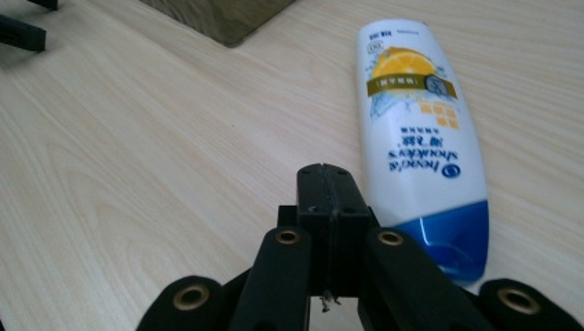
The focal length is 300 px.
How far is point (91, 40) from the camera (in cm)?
30.0
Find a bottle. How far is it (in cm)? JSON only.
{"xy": [422, 162], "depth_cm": 14.1}
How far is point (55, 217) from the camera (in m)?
0.191
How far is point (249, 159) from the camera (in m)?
0.197
